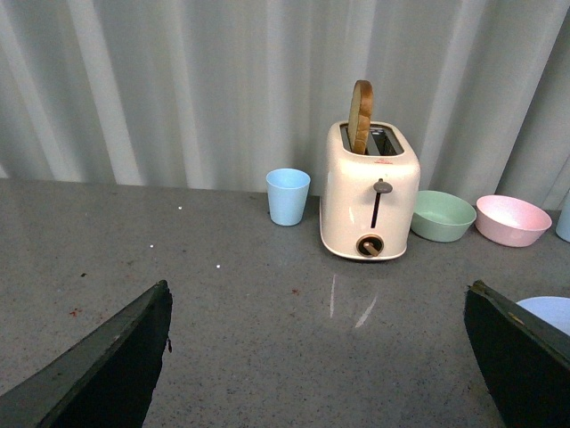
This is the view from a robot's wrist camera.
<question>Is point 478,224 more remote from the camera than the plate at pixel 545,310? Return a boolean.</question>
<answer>true</answer>
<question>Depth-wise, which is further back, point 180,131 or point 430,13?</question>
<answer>point 180,131</answer>
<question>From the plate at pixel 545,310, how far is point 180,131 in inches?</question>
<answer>25.7 inches</answer>
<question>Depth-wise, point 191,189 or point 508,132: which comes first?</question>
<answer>point 508,132</answer>
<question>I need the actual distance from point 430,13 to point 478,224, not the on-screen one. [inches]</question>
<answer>14.5 inches</answer>
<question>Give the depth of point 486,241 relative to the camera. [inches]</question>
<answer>24.4 inches</answer>
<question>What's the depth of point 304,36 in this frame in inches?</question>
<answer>24.0 inches</answer>
